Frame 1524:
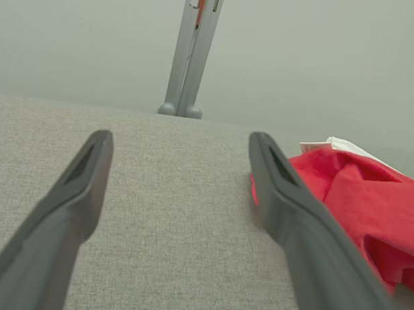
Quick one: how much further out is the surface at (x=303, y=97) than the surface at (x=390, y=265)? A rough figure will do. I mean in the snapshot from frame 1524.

61 centimetres

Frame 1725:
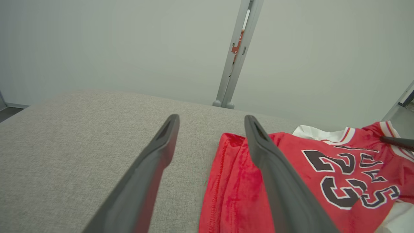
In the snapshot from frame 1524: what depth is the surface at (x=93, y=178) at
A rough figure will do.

8 centimetres

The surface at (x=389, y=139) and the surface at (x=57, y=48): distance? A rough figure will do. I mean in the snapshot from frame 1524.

92 centimetres

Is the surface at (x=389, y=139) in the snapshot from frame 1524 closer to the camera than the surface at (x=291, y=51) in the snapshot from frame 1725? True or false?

false

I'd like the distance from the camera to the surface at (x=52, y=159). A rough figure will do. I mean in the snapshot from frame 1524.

30 centimetres

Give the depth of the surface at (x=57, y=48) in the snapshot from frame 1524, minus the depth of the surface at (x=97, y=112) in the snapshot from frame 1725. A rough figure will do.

34 centimetres

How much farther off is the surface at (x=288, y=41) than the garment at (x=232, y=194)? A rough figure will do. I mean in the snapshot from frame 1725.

45 centimetres

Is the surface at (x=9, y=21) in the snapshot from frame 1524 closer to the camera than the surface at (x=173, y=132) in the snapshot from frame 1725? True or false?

false

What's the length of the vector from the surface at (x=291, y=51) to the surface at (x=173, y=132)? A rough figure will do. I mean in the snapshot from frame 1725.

74 centimetres

